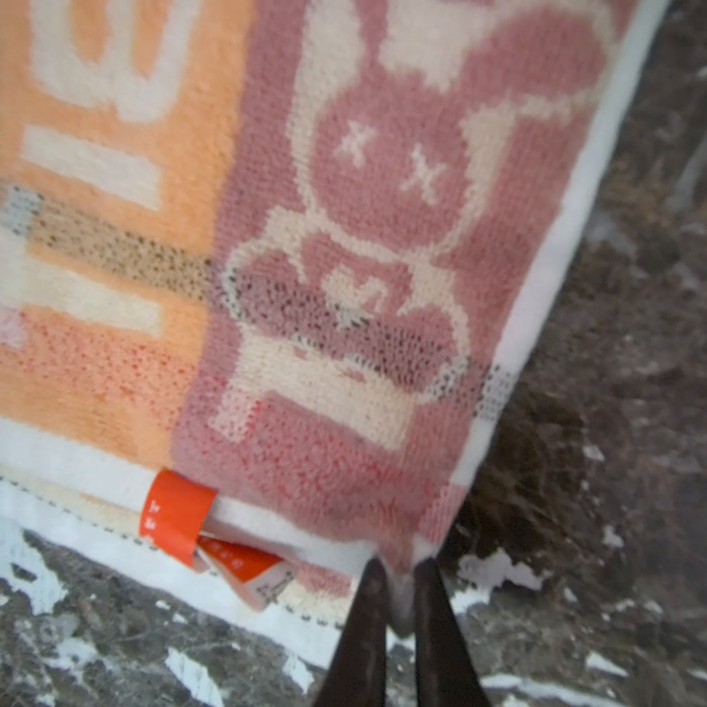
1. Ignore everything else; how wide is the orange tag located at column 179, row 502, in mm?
Approx. 14 mm
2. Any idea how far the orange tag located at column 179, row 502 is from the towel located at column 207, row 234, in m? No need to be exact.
Approx. 0.06 m
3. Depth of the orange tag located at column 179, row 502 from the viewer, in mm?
Approx. 93 mm
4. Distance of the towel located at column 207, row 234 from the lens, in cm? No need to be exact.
Approx. 8 cm
